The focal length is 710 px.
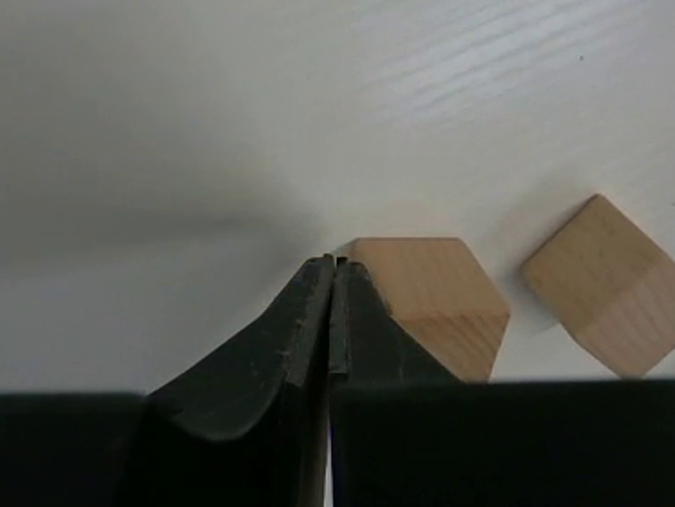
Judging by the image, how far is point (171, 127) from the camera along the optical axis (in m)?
0.15

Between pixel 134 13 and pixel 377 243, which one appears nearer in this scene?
pixel 134 13

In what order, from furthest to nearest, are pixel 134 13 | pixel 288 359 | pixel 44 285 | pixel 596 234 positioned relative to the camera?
pixel 596 234 → pixel 44 285 → pixel 134 13 → pixel 288 359

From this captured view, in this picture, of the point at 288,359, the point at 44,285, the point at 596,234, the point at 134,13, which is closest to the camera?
the point at 288,359

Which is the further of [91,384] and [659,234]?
[659,234]

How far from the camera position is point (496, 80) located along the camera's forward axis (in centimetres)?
15.8

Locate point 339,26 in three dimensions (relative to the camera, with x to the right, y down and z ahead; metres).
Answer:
(0.000, -0.047, 0.142)

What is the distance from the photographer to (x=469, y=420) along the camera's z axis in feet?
0.11

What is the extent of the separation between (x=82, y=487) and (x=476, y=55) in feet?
0.45

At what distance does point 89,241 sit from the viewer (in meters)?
0.16

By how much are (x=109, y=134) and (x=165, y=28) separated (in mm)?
25

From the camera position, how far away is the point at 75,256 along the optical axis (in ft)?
0.52

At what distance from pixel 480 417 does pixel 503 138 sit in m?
0.14

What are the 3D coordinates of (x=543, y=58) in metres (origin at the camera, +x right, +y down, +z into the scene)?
(0.047, -0.045, 0.158)

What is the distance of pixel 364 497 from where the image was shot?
0.106 ft

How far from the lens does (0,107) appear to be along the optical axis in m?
0.14

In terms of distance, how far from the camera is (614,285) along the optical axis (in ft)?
0.56

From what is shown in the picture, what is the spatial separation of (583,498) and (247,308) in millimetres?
149

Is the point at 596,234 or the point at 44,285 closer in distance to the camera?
the point at 44,285

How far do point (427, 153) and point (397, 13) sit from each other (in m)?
0.04

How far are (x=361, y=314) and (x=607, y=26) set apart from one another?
9.8cm

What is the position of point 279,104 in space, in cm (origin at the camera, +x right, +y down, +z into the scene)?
(-1.2, -3.2, 14.9)

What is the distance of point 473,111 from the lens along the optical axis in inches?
6.34
